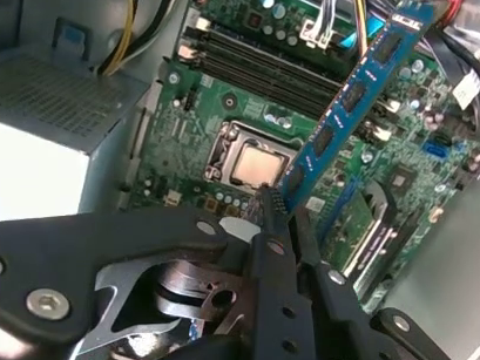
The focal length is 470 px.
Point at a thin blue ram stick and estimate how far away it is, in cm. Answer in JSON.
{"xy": [405, 27], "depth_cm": 14.8}
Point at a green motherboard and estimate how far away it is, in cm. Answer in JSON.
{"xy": [223, 117], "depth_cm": 34.8}
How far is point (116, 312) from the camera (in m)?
0.101
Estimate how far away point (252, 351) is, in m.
0.081
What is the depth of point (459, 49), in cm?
26.1
